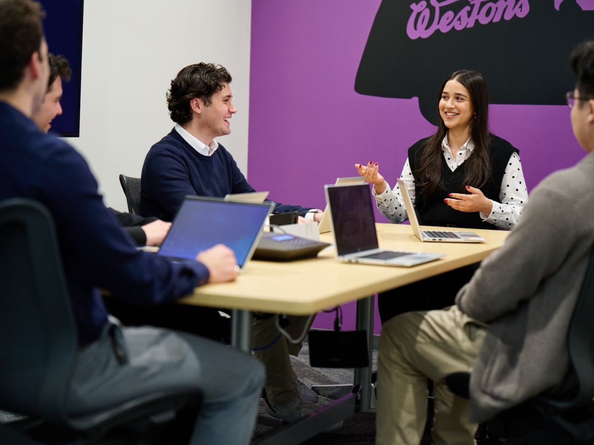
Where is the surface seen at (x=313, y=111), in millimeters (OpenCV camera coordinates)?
(108, -726, 4648)

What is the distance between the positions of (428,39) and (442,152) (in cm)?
92

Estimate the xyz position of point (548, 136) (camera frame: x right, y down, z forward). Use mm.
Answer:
(1396, -476, 3950)

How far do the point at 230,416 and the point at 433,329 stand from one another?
642mm

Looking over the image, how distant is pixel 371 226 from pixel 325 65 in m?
2.52

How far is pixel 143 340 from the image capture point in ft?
4.80

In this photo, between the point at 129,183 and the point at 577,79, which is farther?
the point at 129,183

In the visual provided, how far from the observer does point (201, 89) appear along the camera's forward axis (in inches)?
128

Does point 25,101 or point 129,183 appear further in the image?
point 129,183

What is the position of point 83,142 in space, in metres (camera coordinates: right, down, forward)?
(-1.09, -0.41, 3.64)

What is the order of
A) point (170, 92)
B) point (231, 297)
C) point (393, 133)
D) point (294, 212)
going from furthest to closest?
point (393, 133), point (170, 92), point (294, 212), point (231, 297)

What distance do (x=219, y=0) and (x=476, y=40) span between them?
5.42 ft

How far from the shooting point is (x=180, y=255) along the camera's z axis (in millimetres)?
1880

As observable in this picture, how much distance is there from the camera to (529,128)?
400cm

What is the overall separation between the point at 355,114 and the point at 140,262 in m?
3.22

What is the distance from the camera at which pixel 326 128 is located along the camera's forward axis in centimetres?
460

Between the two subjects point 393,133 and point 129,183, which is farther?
point 393,133

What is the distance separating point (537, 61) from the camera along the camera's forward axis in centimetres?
397

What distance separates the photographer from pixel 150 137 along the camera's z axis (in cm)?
411

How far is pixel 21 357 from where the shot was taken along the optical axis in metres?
1.33

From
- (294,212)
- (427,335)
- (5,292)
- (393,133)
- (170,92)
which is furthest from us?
(393,133)

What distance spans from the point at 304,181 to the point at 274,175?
23 centimetres

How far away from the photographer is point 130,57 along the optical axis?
12.8 feet
